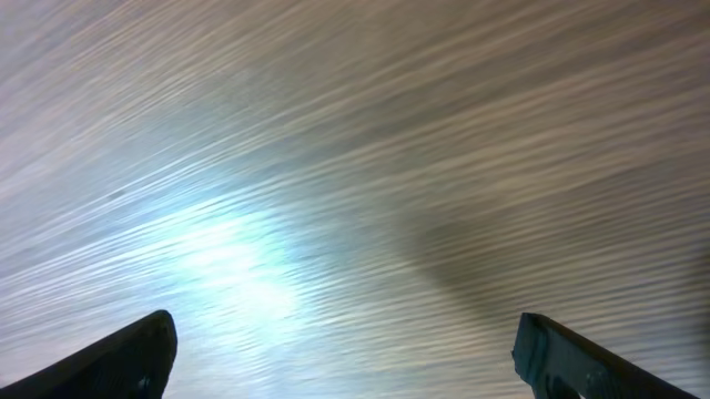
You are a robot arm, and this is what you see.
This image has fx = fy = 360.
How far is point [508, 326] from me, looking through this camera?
129 mm
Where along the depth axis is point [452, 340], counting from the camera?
136 mm
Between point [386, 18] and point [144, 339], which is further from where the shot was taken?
point [386, 18]
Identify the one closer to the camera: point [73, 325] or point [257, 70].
point [257, 70]
